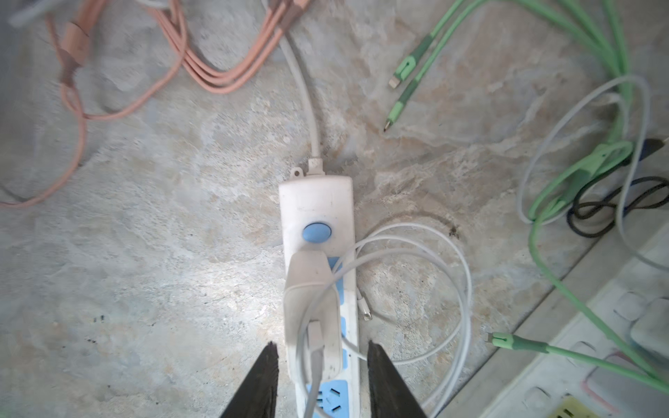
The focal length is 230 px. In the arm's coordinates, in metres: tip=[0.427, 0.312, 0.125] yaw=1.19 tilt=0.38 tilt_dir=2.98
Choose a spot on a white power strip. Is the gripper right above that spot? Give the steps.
White power strip: at (314, 198)
Going straight down, the gripper lands at: (319, 359)
Gap right in the picture ≈ -0.009 m
Gap up in the picture ≈ 0.061 m
Picture right, in the arm's axes = (cos(yaw), sin(yaw)) = (cos(1.19), sin(1.19)) = (0.372, 0.928)
Picture up, in the arm's axes = (-sin(yaw), cos(yaw)) = (-0.928, 0.372)
Move = gap right × picture right + gap up × picture up = -0.009 × (0.372, 0.928) + 0.061 × (-0.928, 0.372) = (-0.060, 0.014) m
New position = tip + move = (0.427, 0.312) + (-0.060, 0.014) = (0.367, 0.326) m
Length of the move = √((-0.060)² + 0.014²) = 0.062 m
Lined up (within 0.02 m)? 0.062 ≥ 0.02, so no
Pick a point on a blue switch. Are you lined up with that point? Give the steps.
Blue switch: at (317, 232)
Going straight down, the gripper lands at: (319, 359)
Gap right in the picture ≈ -0.008 m
Gap up in the picture ≈ 0.039 m
Picture right, in the arm's axes = (cos(yaw), sin(yaw)) = (cos(1.19), sin(1.19)) = (0.372, 0.928)
Picture up, in the arm's axes = (-sin(yaw), cos(yaw)) = (-0.928, 0.372)
Move = gap right × picture right + gap up × picture up = -0.008 × (0.372, 0.928) + 0.039 × (-0.928, 0.372) = (-0.039, 0.007) m
New position = tip + move = (0.427, 0.312) + (-0.039, 0.007) = (0.388, 0.319) m
Length of the move = √((-0.039)² + 0.007²) = 0.040 m
Lined up (within 0.02 m)? 0.040 ≥ 0.02, so no
